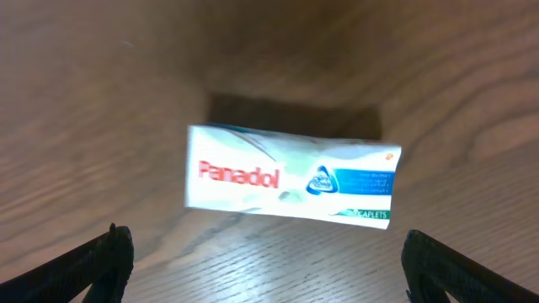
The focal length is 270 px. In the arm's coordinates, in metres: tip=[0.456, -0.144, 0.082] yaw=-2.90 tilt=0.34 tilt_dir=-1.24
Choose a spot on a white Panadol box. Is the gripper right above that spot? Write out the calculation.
White Panadol box: at (266, 172)
Spot straight below the gripper: (271, 200)
Gap right in the picture ≈ -0.003 m
Gap up in the picture ≈ 0.017 m
Picture right, in the arm's axes = (cos(yaw), sin(yaw)) = (cos(-2.90), sin(-2.90)) = (-0.971, -0.239)
Picture up, in the arm's axes = (-sin(yaw), cos(yaw)) = (0.239, -0.971)
Move = gap right × picture right + gap up × picture up = -0.003 × (-0.971, -0.239) + 0.017 × (0.239, -0.971) = (0.007, -0.016) m
Goal = tip + move = (0.456, -0.144) + (0.007, -0.016) = (0.463, -0.160) m
Length of the move = √(0.007² + (-0.016)²) = 0.017 m
Lined up (within 0.02 m)? 0.017 < 0.02, so yes
